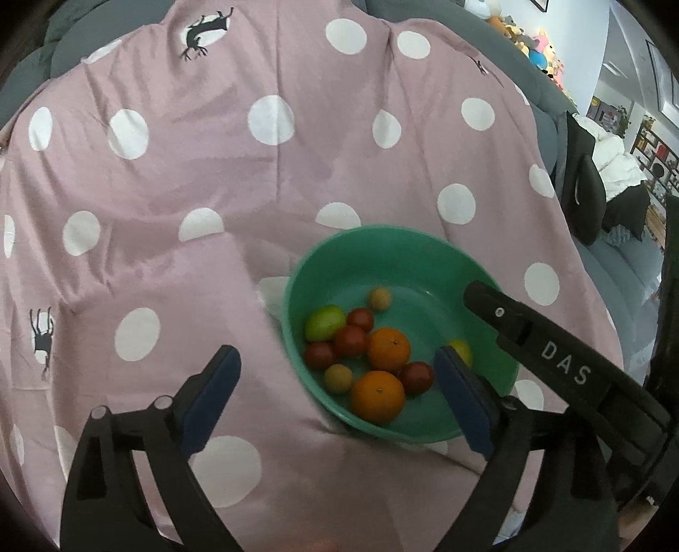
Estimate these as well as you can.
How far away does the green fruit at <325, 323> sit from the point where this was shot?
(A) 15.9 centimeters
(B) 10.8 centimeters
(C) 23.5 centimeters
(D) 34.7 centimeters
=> (C)
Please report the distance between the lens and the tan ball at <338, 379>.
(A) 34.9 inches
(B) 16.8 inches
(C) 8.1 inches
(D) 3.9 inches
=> (C)
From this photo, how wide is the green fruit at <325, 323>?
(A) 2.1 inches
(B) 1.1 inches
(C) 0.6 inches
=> (B)
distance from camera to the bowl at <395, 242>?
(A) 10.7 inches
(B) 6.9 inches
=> (A)
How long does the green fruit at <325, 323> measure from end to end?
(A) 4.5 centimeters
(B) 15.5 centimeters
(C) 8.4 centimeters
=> (A)
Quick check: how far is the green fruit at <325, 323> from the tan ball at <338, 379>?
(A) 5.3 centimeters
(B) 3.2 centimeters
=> (A)
